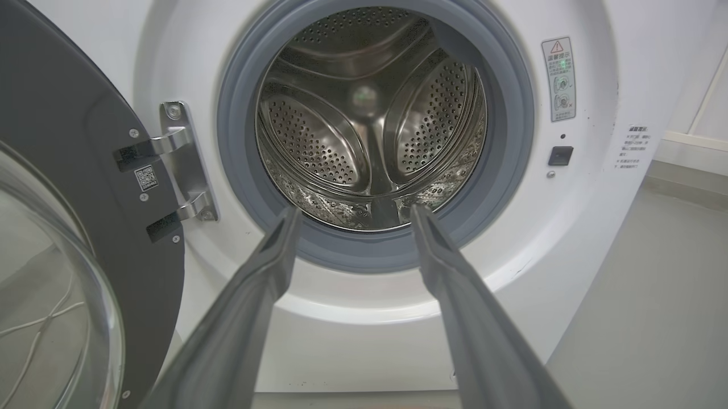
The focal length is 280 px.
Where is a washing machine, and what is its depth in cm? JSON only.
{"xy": [211, 112], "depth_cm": 28.8}
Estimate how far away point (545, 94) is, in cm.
27.7
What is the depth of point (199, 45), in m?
0.257
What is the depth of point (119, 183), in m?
0.233
